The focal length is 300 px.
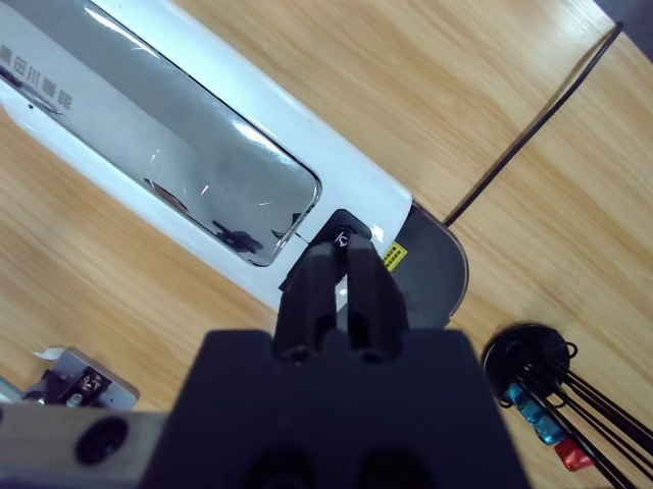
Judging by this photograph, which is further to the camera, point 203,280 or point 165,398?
point 165,398

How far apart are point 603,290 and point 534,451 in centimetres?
23.8

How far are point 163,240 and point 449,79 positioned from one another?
1.208ft

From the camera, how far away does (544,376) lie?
1.201 feet

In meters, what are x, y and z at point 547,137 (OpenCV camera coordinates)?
(0.237, -0.137, 0.336)

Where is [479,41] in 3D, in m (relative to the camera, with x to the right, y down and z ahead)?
(0.153, -0.232, 0.318)

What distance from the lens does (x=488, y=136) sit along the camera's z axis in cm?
33.5

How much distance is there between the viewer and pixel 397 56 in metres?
0.32

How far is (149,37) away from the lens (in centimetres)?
12.4

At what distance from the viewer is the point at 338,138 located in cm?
15.0

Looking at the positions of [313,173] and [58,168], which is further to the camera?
[58,168]

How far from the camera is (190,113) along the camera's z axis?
5.00 inches

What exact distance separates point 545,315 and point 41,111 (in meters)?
0.48

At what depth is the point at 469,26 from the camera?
0.32m

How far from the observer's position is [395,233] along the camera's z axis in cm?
14.2

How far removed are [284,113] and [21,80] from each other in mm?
114

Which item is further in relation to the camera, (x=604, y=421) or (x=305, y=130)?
(x=604, y=421)
